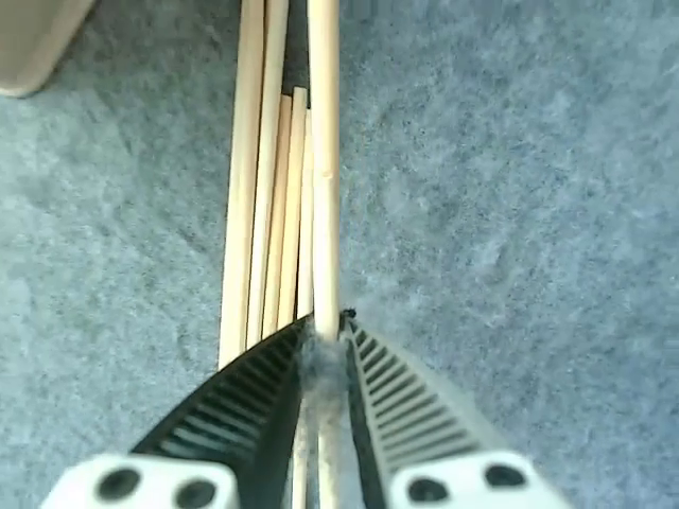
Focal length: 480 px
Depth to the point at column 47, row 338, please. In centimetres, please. 20.2 centimetres
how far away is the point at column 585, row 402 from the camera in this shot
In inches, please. 6.9 inches
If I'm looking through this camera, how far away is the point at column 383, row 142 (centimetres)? 15.9 centimetres
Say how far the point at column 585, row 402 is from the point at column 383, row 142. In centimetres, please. 12.0 centimetres
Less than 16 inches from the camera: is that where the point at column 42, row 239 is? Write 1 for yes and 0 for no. 1
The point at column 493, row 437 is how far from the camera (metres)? 0.085 metres
